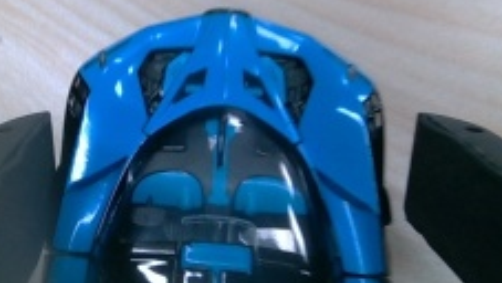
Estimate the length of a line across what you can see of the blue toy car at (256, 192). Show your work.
Real size ≈ 5.2 cm
Edge pixels: (63, 192), (383, 192)
Size in the image = 383 − 63 = 320 px
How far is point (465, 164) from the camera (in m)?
0.076
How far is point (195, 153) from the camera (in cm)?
7.9
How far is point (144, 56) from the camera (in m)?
0.088
